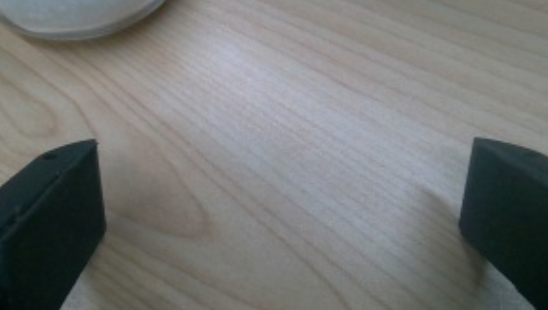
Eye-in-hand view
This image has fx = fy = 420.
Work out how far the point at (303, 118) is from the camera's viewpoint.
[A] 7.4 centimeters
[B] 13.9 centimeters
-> [B] 13.9 centimeters
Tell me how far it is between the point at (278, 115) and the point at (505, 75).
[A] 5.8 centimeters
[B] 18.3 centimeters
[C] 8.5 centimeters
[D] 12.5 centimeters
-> [C] 8.5 centimeters
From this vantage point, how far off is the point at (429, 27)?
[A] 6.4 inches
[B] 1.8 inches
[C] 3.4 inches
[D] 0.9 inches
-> [A] 6.4 inches
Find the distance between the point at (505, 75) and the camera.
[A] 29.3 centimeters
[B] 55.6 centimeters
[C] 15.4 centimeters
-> [C] 15.4 centimeters
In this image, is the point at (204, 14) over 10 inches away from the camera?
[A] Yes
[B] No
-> [B] No
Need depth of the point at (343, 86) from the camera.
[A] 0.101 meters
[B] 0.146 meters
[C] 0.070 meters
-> [B] 0.146 meters
